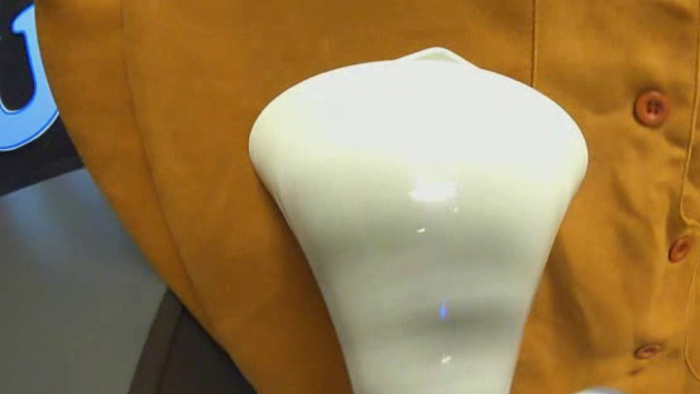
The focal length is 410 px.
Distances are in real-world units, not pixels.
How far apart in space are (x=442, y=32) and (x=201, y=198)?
99 millimetres

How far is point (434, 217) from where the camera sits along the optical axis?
103 mm

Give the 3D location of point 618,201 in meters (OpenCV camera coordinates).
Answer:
(0.105, -0.002, 0.140)

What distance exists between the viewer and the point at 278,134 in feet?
0.396

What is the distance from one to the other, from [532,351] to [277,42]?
18.9 cm

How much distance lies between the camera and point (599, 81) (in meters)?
0.123

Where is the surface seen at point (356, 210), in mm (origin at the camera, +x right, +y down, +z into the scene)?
(2, 4, 106)

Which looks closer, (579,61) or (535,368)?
(579,61)

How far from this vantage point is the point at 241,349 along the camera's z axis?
15.7 centimetres

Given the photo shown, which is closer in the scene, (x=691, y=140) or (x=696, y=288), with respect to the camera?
(x=691, y=140)

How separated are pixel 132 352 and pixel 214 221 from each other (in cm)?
7.0

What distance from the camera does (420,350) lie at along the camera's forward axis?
0.098m

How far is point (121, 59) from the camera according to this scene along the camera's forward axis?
0.130 m

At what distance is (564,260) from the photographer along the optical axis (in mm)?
149

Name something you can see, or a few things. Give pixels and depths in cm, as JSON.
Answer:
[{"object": "white garment steamer", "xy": [418, 240], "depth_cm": 10.2}, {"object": "button placket", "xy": [646, 107], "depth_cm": 12.6}]

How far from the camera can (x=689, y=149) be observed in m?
0.131

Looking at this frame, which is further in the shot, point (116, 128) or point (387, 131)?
point (116, 128)

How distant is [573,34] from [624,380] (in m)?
0.230
